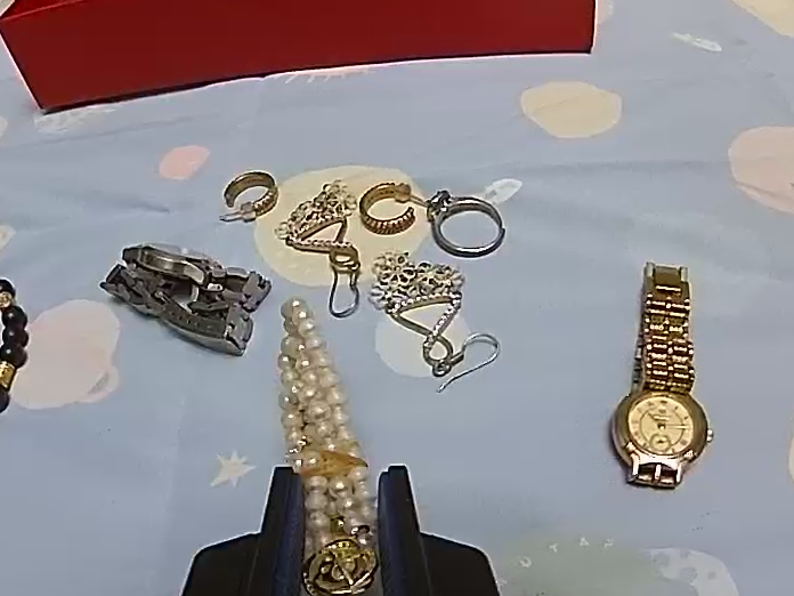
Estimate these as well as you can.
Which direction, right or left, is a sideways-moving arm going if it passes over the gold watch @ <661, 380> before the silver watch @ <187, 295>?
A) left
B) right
A
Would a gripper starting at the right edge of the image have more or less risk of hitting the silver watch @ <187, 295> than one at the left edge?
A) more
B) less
B
